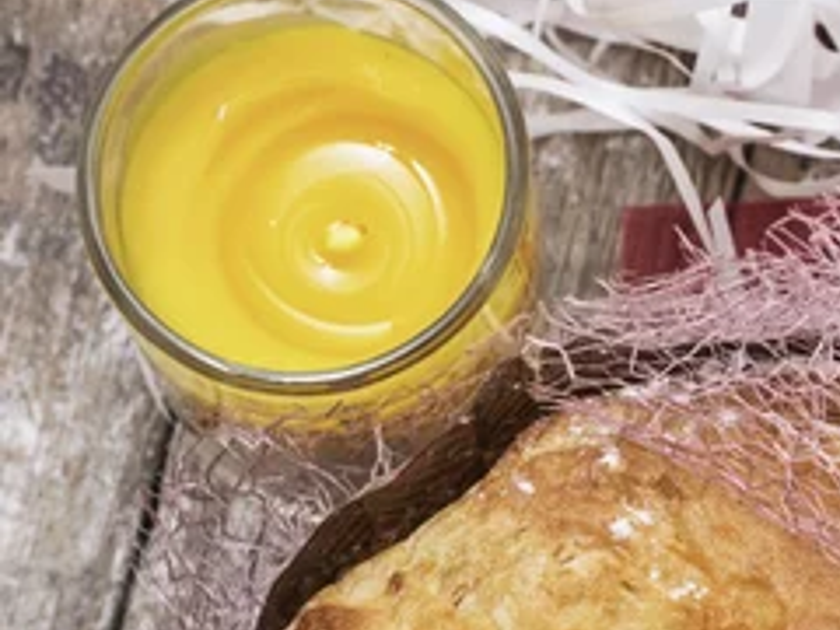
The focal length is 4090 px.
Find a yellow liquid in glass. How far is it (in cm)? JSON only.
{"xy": [309, 194], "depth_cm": 51.2}
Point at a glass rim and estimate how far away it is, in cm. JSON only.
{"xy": [432, 327], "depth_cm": 48.9}
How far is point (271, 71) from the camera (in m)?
0.515
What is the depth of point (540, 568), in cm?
44.5
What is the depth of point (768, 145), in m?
0.543
